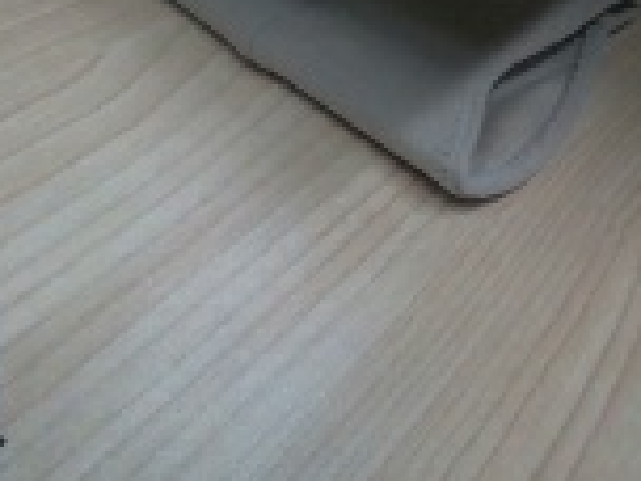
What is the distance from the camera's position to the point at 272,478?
132mm

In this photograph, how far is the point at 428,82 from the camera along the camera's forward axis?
192 millimetres

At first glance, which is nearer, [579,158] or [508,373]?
[508,373]

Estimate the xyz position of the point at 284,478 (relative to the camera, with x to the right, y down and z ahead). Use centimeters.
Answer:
(-0.5, 3.4, 13.3)

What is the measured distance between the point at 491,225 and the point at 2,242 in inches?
3.42

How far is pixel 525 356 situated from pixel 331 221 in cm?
4.2

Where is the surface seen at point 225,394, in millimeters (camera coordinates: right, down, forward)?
(-14, 23, 141)

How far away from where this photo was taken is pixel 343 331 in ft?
0.49

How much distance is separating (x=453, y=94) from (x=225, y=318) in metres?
0.07

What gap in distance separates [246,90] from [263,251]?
0.146 feet

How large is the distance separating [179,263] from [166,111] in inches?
1.57

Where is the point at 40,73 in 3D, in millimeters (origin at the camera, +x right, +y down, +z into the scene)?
(-58, -35, 189)

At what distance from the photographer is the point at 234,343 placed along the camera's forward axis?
147mm

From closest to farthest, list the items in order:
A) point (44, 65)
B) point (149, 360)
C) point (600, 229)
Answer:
point (149, 360) < point (600, 229) < point (44, 65)

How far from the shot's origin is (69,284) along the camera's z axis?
15.3cm

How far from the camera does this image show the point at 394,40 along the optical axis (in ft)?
0.66

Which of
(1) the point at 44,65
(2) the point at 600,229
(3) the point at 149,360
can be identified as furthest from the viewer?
(1) the point at 44,65

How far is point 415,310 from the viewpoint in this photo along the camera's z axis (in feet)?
0.51

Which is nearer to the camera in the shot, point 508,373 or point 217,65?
point 508,373

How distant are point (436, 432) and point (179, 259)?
5.2cm

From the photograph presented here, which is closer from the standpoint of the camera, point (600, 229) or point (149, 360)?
point (149, 360)

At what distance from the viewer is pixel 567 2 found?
216mm

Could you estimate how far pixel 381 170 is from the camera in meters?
0.18
